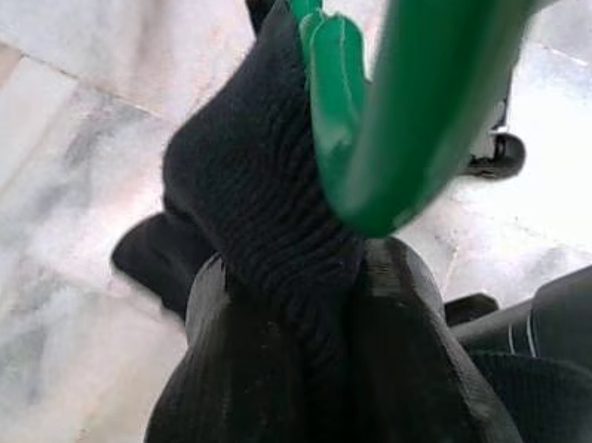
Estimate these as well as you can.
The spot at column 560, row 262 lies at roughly 83.5 centimetres from the camera.
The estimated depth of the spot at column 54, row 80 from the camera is 94.0 centimetres.
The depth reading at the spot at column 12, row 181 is 92.1 centimetres.
